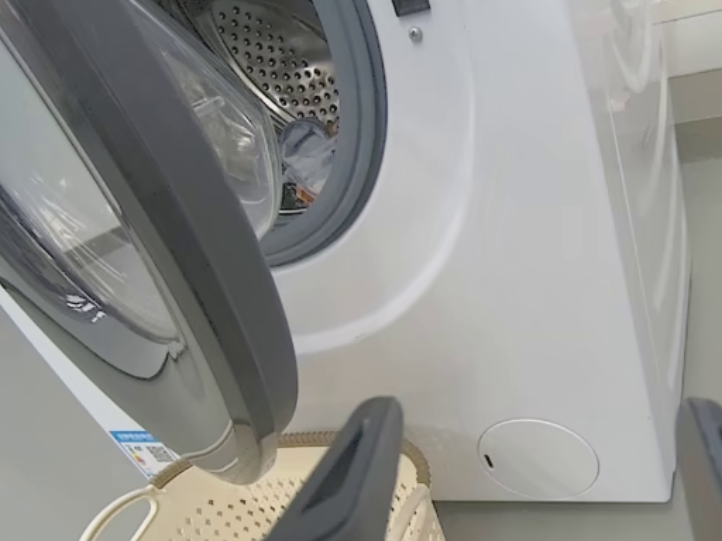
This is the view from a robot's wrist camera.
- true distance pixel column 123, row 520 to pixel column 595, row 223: 74 cm.
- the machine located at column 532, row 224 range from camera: 45 cm.
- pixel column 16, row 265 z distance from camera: 49 cm.
